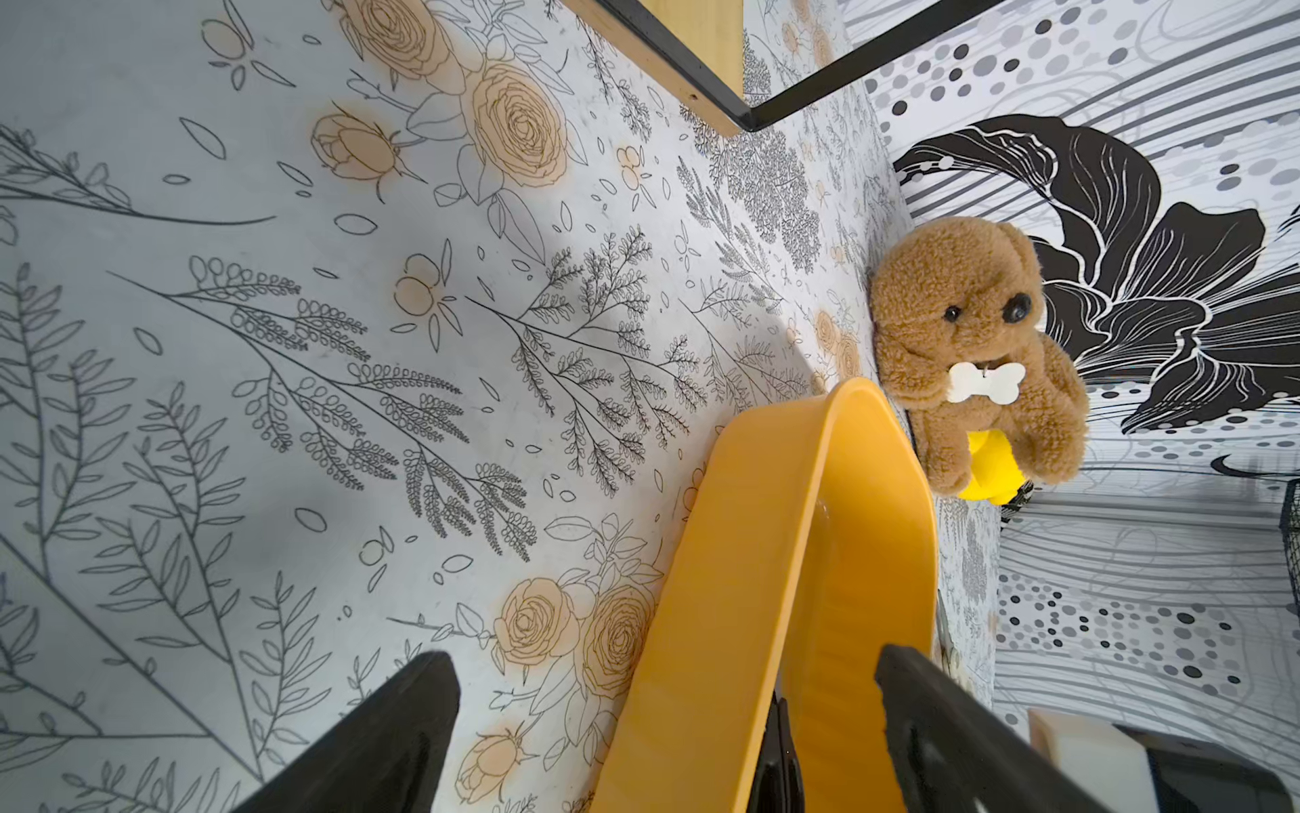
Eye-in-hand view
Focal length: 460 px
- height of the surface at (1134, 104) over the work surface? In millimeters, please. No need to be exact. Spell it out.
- One hundred seventy millimetres
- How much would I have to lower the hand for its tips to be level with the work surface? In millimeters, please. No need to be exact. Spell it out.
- Seventy-three millimetres
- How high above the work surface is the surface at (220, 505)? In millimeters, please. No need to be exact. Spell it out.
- Zero millimetres
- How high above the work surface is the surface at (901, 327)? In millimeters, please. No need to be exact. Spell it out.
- Twenty-six millimetres
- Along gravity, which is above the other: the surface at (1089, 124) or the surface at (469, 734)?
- The surface at (1089, 124)
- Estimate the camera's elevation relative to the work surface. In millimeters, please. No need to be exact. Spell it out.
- One hundred forty-two millimetres
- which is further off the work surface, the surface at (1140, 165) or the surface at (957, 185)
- The surface at (1140, 165)
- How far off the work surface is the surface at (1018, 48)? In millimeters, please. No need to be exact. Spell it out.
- One hundred three millimetres
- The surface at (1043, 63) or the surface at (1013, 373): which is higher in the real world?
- The surface at (1043, 63)
